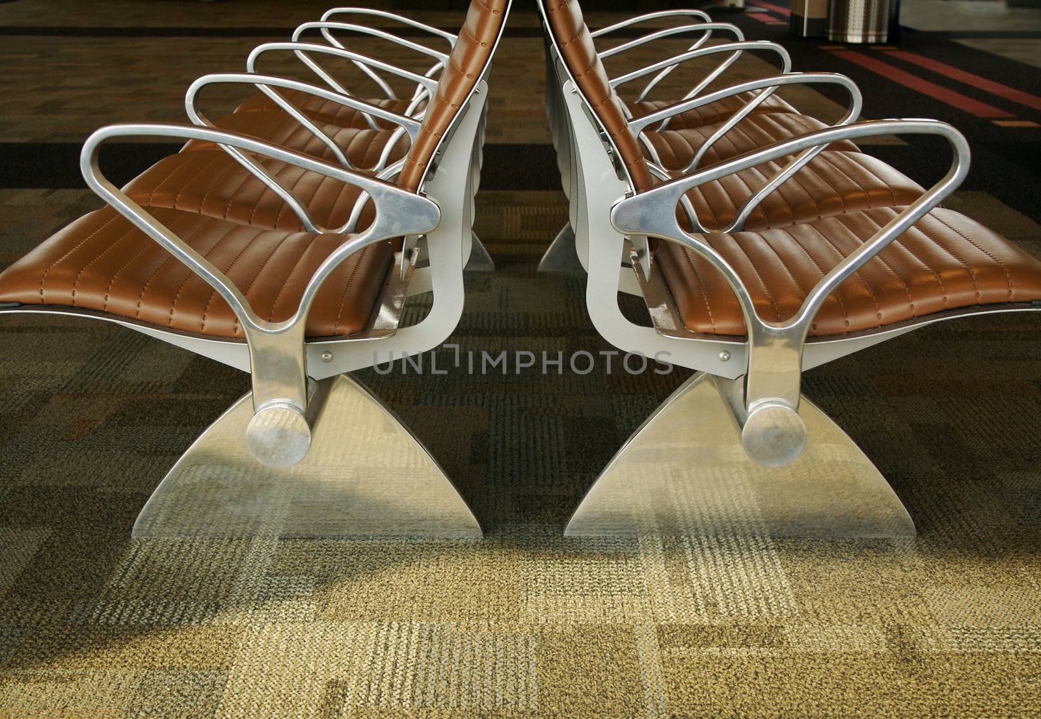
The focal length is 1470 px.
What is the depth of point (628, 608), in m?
1.983
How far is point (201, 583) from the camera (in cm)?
202.4
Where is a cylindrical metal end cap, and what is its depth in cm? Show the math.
Position in the image: (278, 436)
Edge pixels: (246, 438), (310, 434)
Size in the image = sqrt((310 - 246)^2 + (438 - 434)^2) = 64 px
Real size ≈ 8.4 cm
Distance = focal length * real size / size in the image = 1470 * 8.4 / 64 = 192.9 cm
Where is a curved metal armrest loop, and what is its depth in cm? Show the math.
Position in the image: (380, 192)
Edge pixels: (86, 183), (430, 230)
Size in the image = sqrt((430 - 86)^2 + (230 - 183)^2) = 347 px
Real size ≈ 43.0 cm
Distance = focal length * real size / size in the image = 1470 * 43.0 / 347 = 182.2 cm
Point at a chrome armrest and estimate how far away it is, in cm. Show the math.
Position in the image: (792, 332)
Edge pixels: (733, 407), (883, 120)
Size in the image = sqrt((883 - 733)^2 + (407 - 120)^2) = 324 px
Real size ≈ 40.6 cm
Distance = focal length * real size / size in the image = 1470 * 40.6 / 324 = 184.2 cm
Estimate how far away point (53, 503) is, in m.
2.188
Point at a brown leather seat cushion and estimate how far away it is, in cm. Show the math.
Position in the image: (244, 192)
Edge pixels: (131, 181), (371, 210)
Size in the image = sqrt((371 - 131)^2 + (210 - 181)^2) = 242 px
Real size ≈ 37.5 cm
Distance = focal length * real size / size in the image = 1470 * 37.5 / 242 = 227.8 cm
